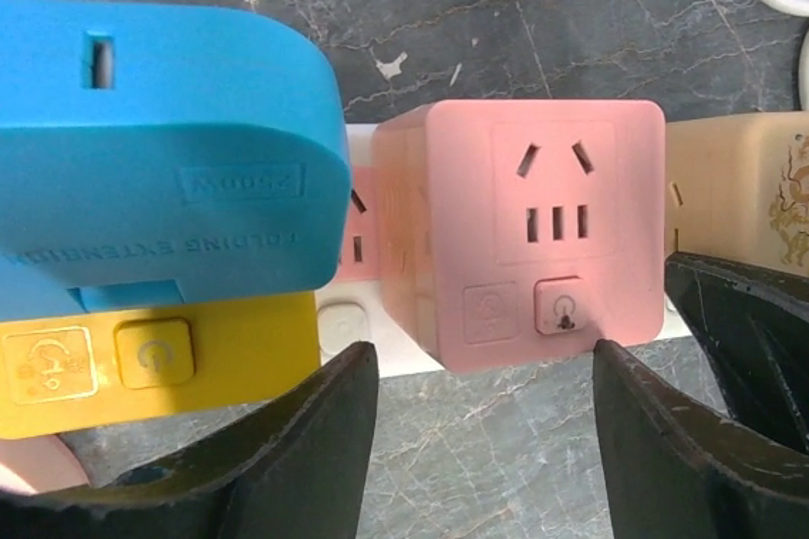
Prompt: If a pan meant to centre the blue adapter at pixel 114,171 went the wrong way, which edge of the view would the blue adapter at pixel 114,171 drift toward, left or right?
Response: Left.

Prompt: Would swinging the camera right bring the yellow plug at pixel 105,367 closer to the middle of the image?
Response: No.

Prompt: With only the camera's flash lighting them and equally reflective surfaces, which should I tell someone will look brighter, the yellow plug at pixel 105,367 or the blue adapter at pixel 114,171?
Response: The blue adapter.

